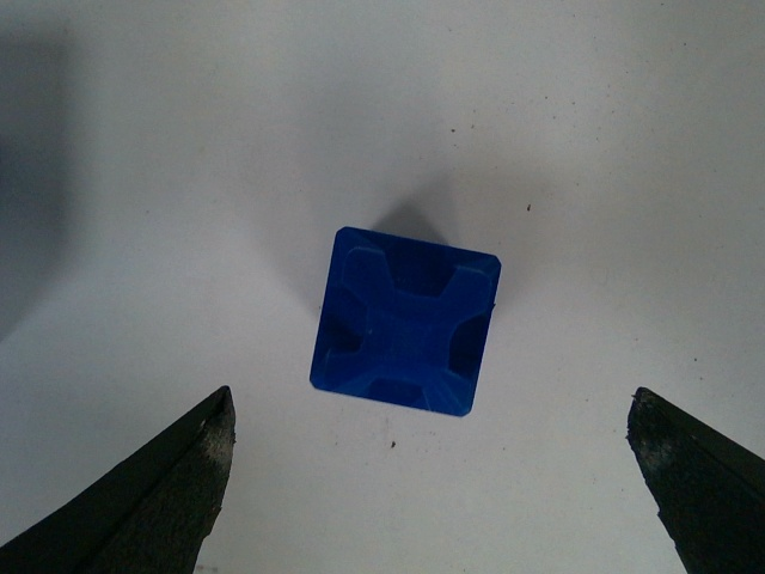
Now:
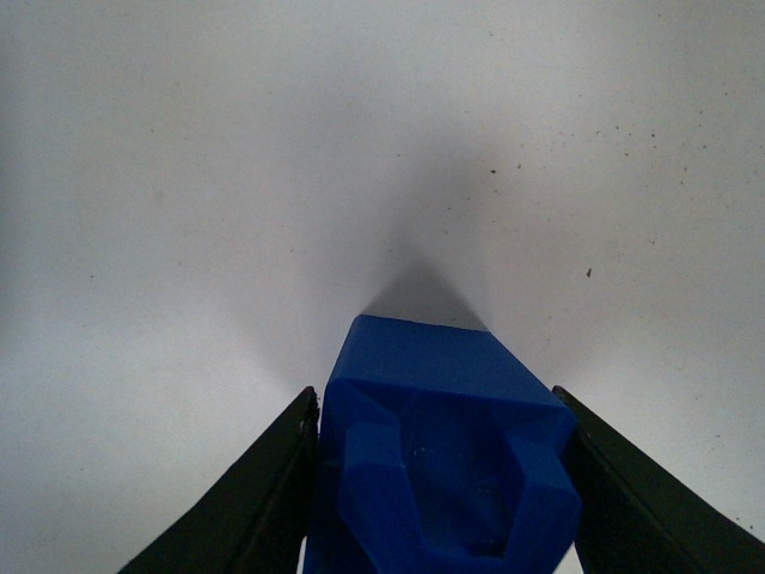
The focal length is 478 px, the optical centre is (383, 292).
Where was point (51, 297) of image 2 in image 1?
[115, 227]
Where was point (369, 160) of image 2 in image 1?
[360, 122]
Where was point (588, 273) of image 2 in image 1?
[528, 207]
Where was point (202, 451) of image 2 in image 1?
[227, 350]
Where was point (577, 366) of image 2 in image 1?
[522, 281]
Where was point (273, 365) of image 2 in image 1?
[284, 279]
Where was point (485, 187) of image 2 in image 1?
[448, 142]
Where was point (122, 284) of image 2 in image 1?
[170, 217]
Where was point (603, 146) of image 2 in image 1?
[536, 111]
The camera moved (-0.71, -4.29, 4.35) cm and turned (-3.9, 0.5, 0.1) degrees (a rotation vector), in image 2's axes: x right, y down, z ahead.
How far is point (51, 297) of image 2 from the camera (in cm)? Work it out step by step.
In image 1: (115, 227)
Lens distortion: small
With the camera's turn undone = (115, 227) rotated by (3.9, -0.5, -0.1) degrees = (106, 194)
Disparity in y = 194 - 297 = -103 px
Pixels from centre = 194 - 292 = -98 px
Depth = (focal length * move down - pixels from centre * move ahead) / disparity = (478 * (-4.29) - (-98) * 4.35) / (-103) = (-2050.62 - (-426.3)) / (-103) = -1624.32 / (-103) = 15.8 cm
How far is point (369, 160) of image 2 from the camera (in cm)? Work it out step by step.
In image 1: (360, 122)
Lens distortion: small
With the camera's turn undone = (360, 122) rotated by (3.9, -0.5, -0.1) degrees = (355, 84)
Disparity in y = 84 - 160 = -76 px
Pixels from centre = 84 - 292 = -208 px
Depth = (focal length * move down - pixels from centre * move ahead) / disparity = (478 * (-4.29) - (-208) * 4.35) / (-76) = (-2050.62 - (-904.8)) / (-76) = -1145.82 / (-76) = 15.1 cm
